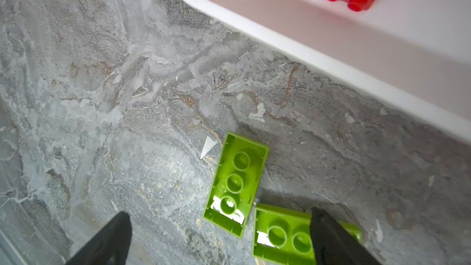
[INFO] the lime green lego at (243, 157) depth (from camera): 5.9 inches.
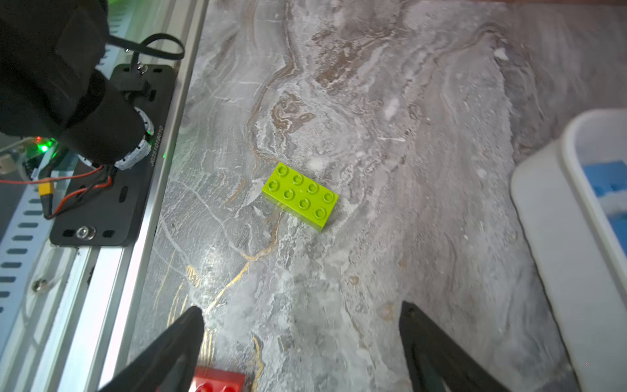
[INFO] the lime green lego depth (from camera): 7.7 inches.
